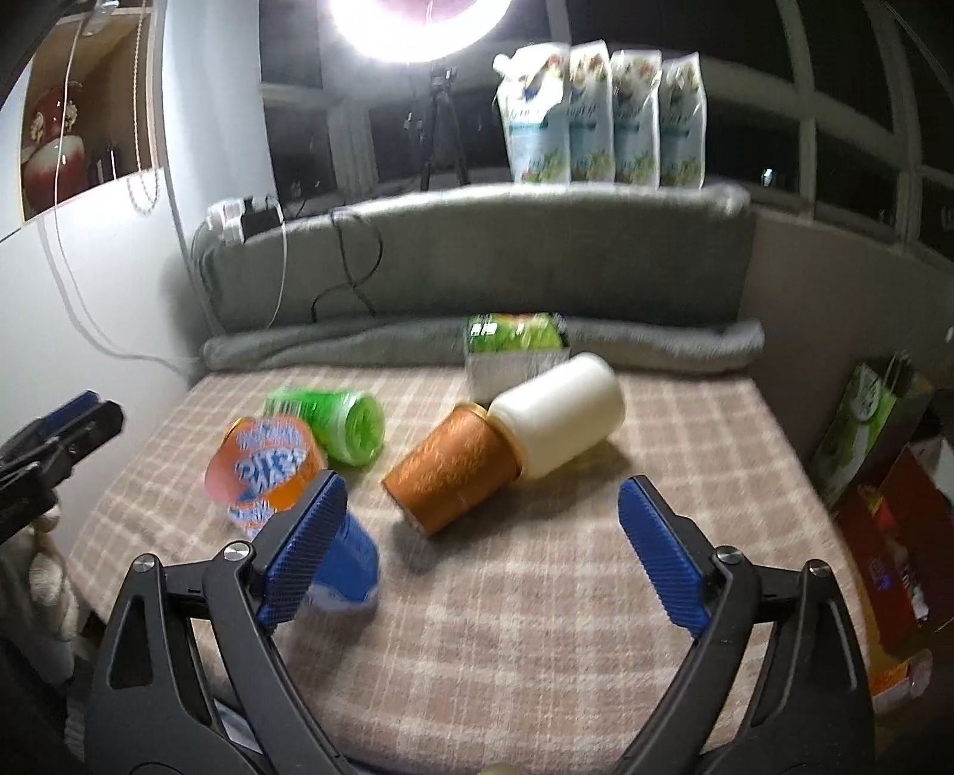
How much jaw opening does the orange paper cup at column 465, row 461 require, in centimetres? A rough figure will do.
6 centimetres
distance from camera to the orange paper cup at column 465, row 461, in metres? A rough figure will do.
0.24 metres
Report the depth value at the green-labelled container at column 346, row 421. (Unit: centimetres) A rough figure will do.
28 centimetres
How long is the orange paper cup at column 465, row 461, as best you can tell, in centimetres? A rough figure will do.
8 centimetres
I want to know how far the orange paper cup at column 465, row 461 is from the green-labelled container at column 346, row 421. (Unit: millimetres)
111 millimetres
